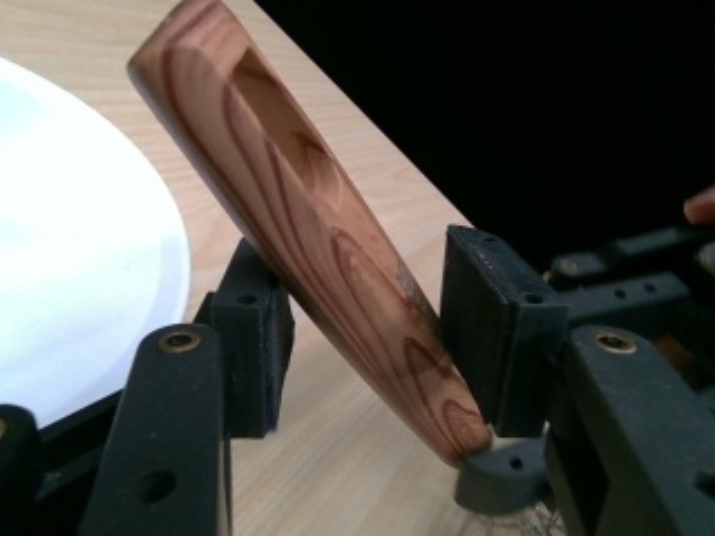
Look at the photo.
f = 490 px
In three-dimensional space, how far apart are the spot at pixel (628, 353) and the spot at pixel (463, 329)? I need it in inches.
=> approximately 1.2 in
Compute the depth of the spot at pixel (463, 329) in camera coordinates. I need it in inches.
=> approximately 3.8 in
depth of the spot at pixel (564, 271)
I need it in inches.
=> approximately 6.6 in
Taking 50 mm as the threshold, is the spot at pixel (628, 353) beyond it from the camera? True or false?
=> true
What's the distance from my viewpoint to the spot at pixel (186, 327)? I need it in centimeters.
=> approximately 7.6 cm
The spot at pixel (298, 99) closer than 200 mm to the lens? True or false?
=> false
